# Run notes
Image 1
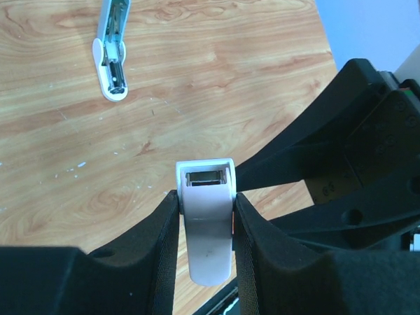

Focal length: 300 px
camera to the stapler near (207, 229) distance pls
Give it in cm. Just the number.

13.8

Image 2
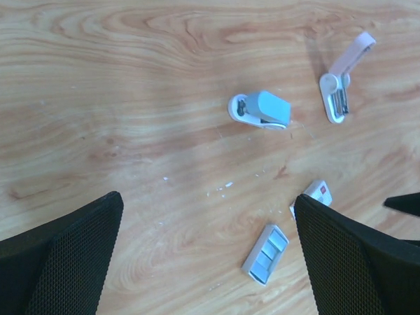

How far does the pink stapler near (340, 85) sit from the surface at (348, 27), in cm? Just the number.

10.7

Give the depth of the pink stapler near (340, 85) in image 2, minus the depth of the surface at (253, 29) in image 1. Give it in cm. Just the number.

-12.8

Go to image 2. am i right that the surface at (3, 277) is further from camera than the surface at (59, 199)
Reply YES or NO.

NO.

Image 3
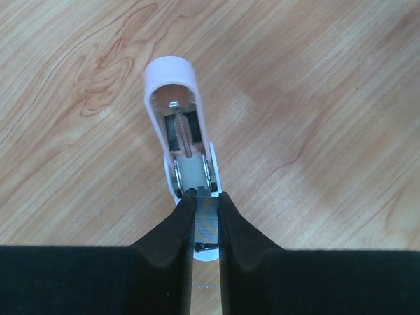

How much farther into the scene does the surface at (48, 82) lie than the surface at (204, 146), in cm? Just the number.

3.8

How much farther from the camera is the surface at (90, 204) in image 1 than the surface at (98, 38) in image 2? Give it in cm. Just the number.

6.2

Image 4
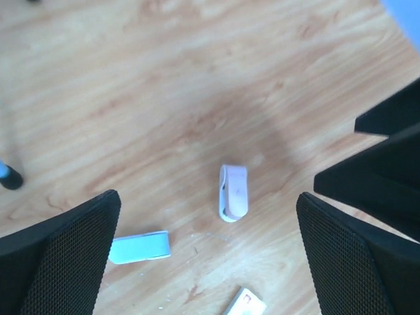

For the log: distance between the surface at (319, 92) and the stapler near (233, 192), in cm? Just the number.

21.4

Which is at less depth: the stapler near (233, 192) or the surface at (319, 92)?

stapler near (233, 192)

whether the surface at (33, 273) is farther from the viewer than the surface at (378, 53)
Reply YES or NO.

NO.

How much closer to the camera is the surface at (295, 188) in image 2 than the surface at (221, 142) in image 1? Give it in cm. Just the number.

6.5

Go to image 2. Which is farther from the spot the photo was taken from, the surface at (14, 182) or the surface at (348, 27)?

surface at (348, 27)

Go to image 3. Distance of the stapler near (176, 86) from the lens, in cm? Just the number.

12.3

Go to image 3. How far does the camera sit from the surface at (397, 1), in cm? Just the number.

19.2

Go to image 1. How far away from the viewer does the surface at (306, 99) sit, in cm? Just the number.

57.6

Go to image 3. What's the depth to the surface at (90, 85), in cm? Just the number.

18.4

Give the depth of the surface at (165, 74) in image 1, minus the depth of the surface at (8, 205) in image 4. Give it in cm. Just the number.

6.8

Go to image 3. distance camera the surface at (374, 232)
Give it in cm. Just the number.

18.2

